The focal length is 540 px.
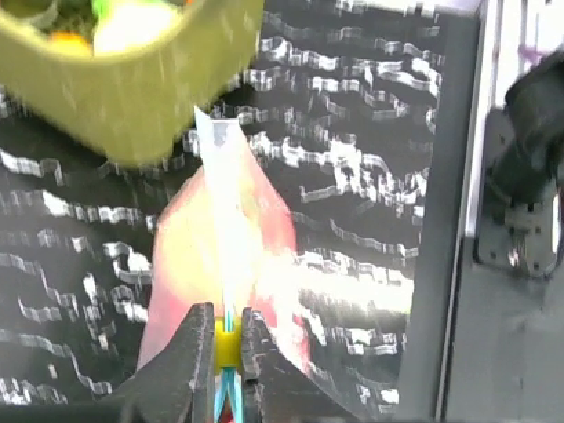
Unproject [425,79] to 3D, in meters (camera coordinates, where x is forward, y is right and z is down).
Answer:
(0.646, 0.163, -0.151)

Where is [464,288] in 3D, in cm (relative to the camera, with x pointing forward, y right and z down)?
(50.8, 16.8, 7.2)

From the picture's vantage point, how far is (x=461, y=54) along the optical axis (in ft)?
2.219

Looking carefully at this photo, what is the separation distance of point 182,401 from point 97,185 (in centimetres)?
48.5

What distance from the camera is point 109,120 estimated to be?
482 mm

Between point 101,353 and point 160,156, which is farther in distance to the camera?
point 160,156

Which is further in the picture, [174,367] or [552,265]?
[552,265]

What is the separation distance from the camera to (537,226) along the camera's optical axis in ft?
1.765

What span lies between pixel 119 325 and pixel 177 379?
0.392m

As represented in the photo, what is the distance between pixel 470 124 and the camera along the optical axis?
622 mm

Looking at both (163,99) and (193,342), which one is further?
(163,99)

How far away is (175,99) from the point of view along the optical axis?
500mm

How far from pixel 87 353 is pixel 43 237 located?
127mm

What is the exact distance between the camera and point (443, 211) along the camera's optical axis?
0.559 meters

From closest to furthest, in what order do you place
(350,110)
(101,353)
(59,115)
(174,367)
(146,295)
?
(174,367) → (101,353) → (146,295) → (59,115) → (350,110)

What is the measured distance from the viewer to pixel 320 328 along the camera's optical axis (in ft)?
1.563

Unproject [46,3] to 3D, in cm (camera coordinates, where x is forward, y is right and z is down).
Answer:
(61.2, -27.0, -23.8)

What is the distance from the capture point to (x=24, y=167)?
21.16 inches

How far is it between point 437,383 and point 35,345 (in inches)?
13.83

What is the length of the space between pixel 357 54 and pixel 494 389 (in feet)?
1.313

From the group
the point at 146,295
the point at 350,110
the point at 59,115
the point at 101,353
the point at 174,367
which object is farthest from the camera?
the point at 350,110

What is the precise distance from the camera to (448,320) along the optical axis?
19.56 inches

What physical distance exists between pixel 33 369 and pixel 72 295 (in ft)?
0.240
